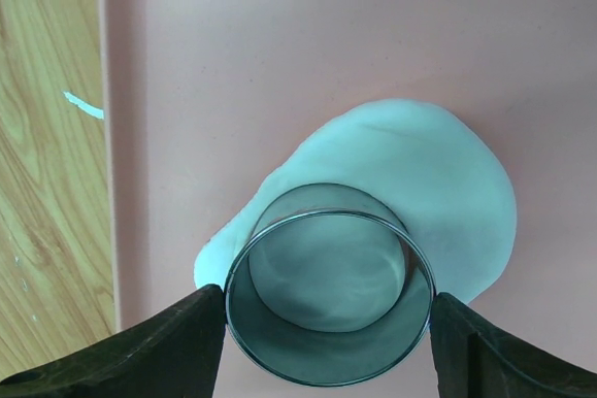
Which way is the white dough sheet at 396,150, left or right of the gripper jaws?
right
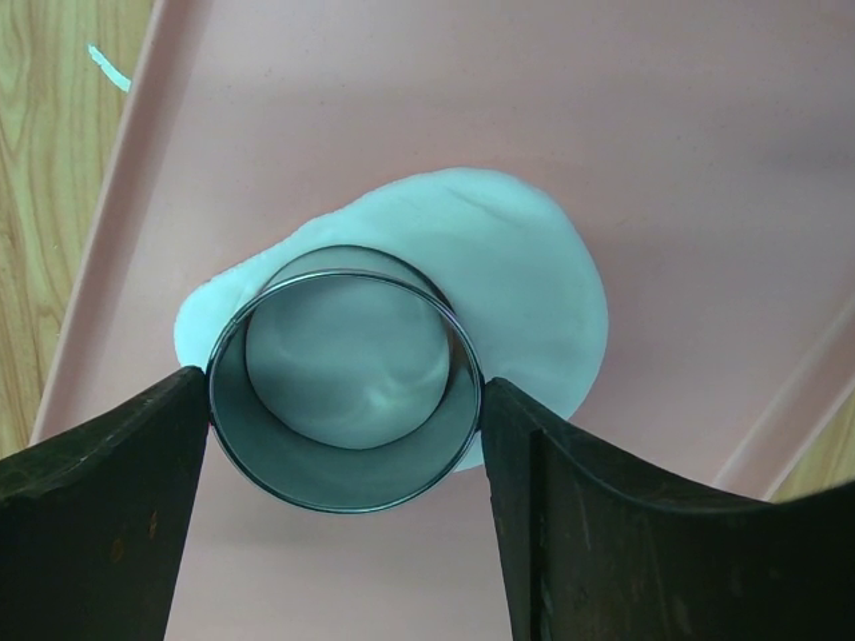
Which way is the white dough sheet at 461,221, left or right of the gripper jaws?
right
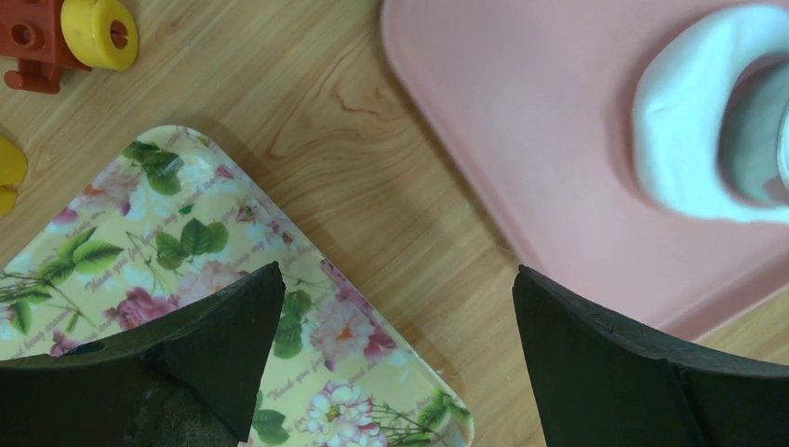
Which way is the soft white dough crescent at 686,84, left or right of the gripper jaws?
right
